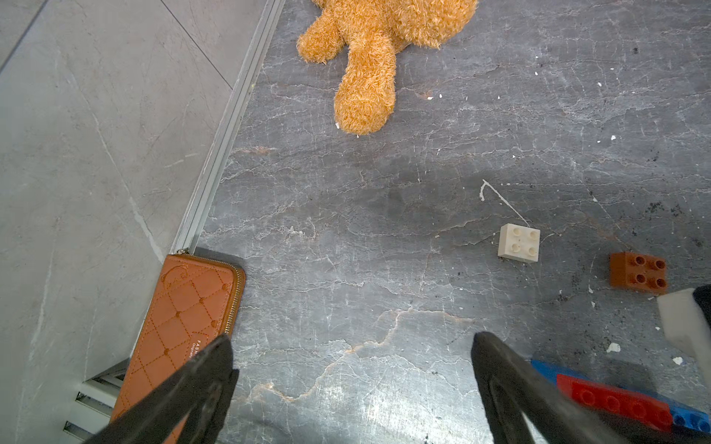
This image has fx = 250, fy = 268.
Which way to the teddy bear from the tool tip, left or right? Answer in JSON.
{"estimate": "right"}

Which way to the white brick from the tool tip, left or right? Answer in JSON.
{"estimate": "right"}

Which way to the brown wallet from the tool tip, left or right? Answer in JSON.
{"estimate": "left"}

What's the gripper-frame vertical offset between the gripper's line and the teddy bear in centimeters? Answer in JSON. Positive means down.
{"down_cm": -14.1}

